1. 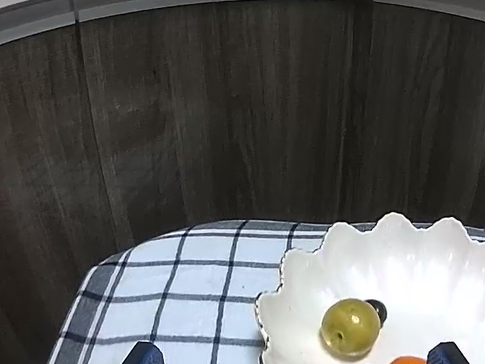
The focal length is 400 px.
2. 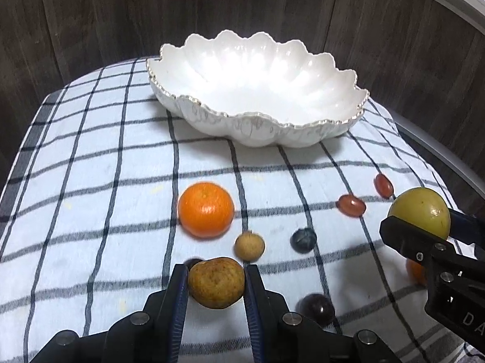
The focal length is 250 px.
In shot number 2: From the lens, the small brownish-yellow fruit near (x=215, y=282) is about 10.7 cm away.
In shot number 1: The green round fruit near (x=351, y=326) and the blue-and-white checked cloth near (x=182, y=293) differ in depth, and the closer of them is the green round fruit.
